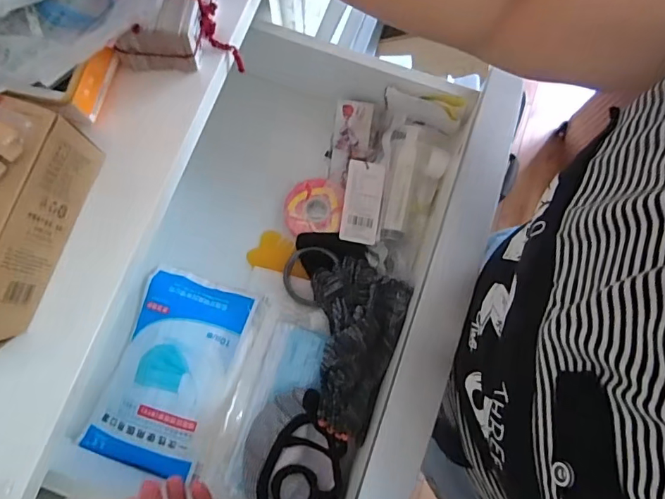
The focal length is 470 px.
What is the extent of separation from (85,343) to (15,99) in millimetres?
268

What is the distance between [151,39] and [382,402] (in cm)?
39.1

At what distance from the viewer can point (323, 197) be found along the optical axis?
57.2cm

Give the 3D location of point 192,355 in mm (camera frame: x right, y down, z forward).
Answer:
(-153, 116, 513)

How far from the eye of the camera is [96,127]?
43.2 centimetres

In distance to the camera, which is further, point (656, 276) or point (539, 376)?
point (539, 376)

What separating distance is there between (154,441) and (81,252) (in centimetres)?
22.0

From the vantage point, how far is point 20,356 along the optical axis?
0.449 metres

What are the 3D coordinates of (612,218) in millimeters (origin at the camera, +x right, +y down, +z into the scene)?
(154, -17, 258)

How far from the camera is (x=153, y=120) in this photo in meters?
0.453

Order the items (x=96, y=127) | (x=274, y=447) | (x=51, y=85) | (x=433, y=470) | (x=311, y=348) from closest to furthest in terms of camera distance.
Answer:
1. (x=51, y=85)
2. (x=96, y=127)
3. (x=274, y=447)
4. (x=311, y=348)
5. (x=433, y=470)

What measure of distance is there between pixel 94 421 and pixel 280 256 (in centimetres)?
27.1

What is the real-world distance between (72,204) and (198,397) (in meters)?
0.239

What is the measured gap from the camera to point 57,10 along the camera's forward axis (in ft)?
1.165

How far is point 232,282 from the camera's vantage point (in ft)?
1.842

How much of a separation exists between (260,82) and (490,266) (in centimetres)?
40.0

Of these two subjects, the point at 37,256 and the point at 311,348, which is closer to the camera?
the point at 37,256

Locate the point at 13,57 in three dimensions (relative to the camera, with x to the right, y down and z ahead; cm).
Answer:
(-22.9, -13.7, 33.5)

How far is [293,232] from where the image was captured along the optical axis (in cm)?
56.2

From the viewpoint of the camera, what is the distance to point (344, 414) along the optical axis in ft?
1.513

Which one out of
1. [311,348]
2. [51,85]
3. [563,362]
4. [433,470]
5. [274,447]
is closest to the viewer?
[563,362]

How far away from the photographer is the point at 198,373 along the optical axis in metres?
0.510

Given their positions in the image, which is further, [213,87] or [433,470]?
[433,470]
